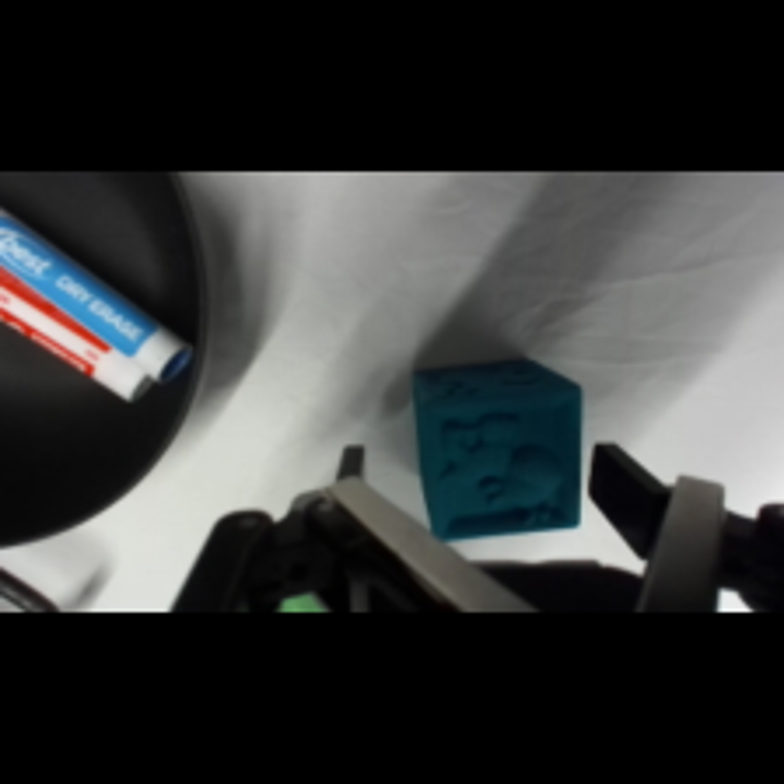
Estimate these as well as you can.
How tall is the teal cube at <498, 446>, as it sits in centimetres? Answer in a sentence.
The teal cube at <498, 446> rises 5.0 centimeters from the table.
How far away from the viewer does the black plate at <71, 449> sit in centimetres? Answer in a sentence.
Measured from the camera, the black plate at <71, 449> is 17.2 centimeters away.
